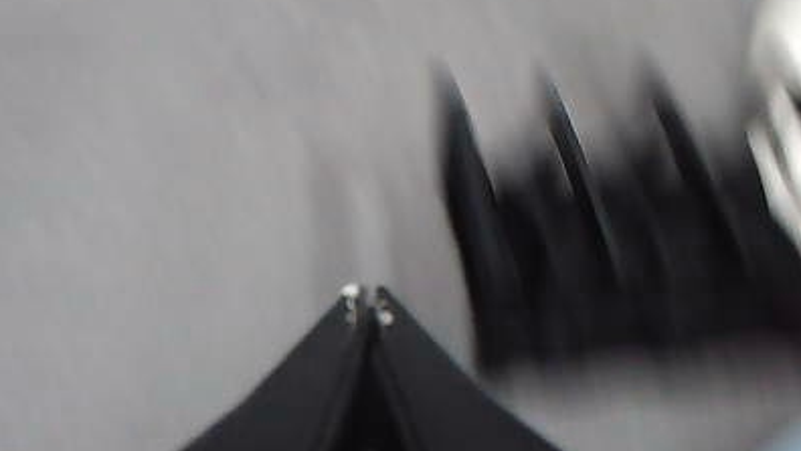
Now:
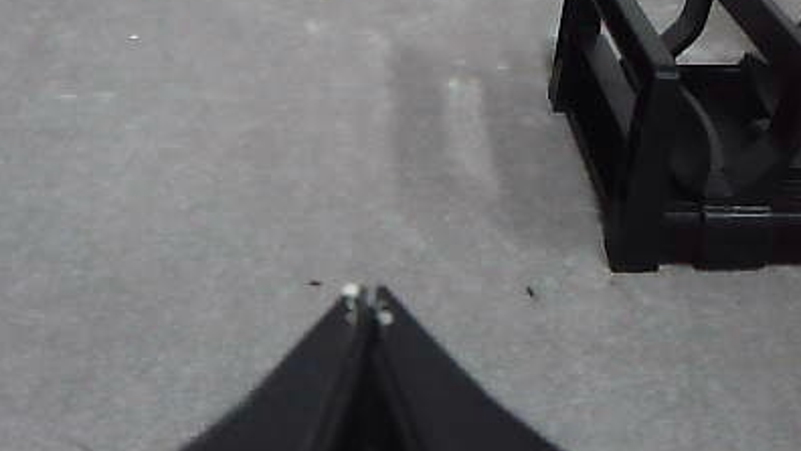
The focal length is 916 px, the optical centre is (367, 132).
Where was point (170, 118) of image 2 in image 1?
[122, 243]
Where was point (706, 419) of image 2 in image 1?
out of view
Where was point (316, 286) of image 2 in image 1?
hidden
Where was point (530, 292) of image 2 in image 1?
hidden
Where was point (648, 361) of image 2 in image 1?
hidden
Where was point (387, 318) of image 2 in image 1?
on the gripper
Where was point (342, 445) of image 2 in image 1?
on the gripper
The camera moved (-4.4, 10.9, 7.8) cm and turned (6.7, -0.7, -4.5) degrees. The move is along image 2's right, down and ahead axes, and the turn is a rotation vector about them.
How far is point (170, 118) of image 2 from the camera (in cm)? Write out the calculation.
Same point in image 1: (122, 243)
Lens distortion: small
Without the rotation = (122, 243) rotated by (-6.7, 0.7, 4.5) degrees = (117, 333)
Parallax in y = 333 - 118 = 215 px
Pixels from centre = 333 - 132 = 201 px
Depth = (focal length × move down - pixels from centre × move ahead) / parallax = (916 × 10.9 - 201 × 7.8) / 215 = (9984.4 - 1567.8) / 215 = 8416.6 / 215 = 39.1 cm
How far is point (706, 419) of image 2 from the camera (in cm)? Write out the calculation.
Same point in image 1: out of view, so can't triangulate
Depth by eye ≈ 26.7 cm
